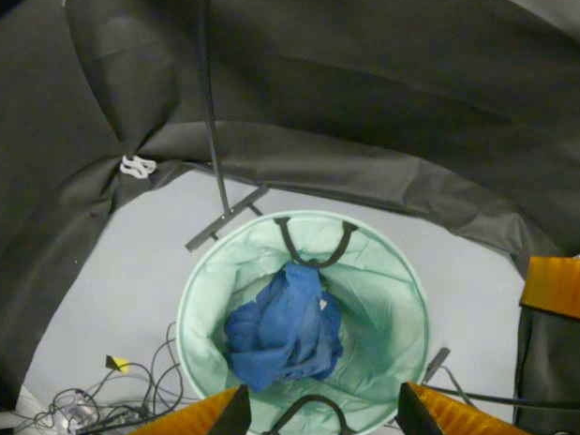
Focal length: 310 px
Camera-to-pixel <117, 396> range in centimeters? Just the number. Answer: 56.4
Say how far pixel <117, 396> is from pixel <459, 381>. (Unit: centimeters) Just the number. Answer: 100.3
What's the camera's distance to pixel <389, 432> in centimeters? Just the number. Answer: 52.8
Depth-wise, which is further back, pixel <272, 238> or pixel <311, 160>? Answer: pixel <311, 160>
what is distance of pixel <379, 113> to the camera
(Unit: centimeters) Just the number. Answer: 61.7
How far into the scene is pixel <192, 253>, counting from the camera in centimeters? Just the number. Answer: 79.3
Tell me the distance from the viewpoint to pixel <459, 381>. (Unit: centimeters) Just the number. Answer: 66.8
